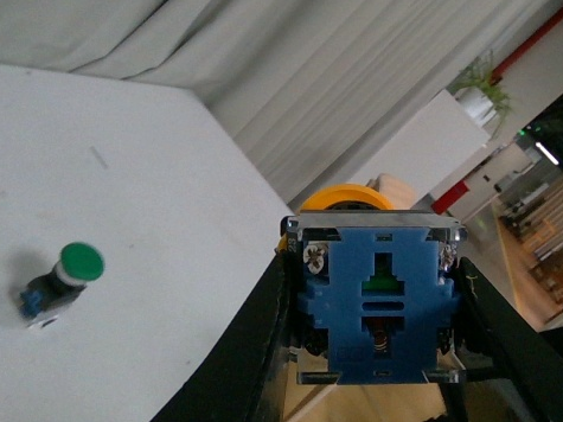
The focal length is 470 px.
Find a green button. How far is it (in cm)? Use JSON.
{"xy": [81, 259], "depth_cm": 38.8}
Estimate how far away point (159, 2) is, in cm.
67.2
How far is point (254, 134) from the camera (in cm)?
118.4
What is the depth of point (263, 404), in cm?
6.7
